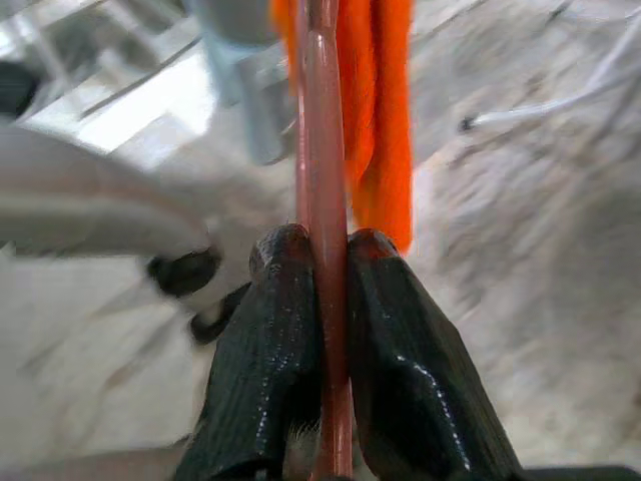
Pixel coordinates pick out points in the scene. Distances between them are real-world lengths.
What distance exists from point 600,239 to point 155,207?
852 mm

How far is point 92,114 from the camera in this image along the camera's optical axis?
1076 millimetres

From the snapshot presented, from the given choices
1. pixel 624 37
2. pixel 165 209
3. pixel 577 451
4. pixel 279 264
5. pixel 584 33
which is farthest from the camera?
pixel 584 33

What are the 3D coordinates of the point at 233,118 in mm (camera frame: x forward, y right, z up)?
(1034, -218, 298)

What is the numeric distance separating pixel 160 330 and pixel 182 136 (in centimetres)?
48.0

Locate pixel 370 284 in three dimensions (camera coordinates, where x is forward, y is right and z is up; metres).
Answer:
(0.070, 0.009, -0.008)

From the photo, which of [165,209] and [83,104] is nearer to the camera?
[165,209]

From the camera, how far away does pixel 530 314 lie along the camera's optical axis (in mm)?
789

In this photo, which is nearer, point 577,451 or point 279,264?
point 279,264

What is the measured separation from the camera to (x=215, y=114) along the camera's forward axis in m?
1.05

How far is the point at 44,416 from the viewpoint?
796 mm

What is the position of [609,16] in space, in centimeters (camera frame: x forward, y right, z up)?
(103.7, 73.5, 55.8)

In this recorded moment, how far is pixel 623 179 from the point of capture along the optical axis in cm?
86.4

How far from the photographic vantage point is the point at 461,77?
101.6 cm

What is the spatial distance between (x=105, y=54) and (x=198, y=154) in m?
0.50

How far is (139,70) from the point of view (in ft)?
3.74

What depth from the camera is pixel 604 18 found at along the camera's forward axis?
1.04 meters

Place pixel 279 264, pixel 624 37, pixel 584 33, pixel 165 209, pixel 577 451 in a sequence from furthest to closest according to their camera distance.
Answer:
pixel 584 33
pixel 624 37
pixel 577 451
pixel 165 209
pixel 279 264

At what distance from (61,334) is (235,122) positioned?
24.13 inches

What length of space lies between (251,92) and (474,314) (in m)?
0.62

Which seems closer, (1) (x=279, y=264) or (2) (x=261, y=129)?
(1) (x=279, y=264)

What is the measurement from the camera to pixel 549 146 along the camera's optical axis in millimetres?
910

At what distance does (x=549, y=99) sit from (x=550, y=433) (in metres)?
0.72
